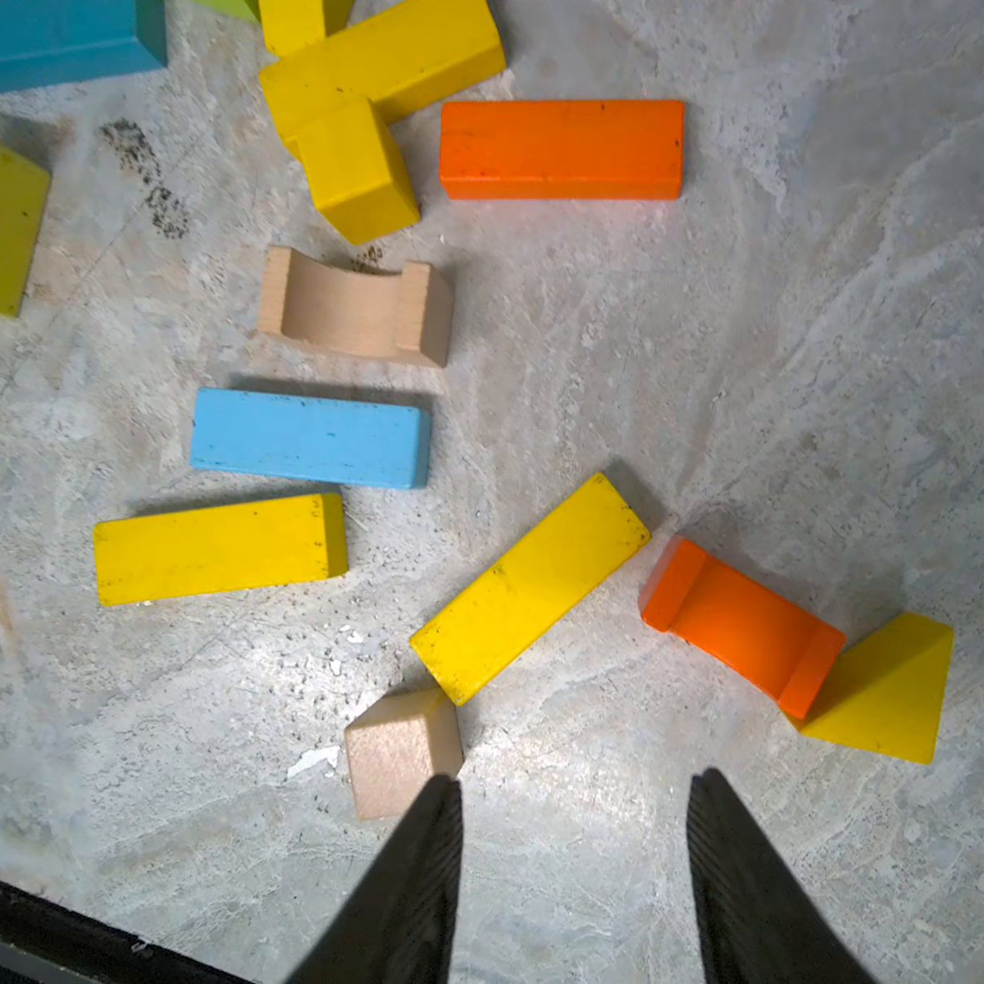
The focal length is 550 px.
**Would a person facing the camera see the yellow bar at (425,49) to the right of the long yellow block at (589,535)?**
yes

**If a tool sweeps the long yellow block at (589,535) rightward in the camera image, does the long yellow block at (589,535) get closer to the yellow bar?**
no

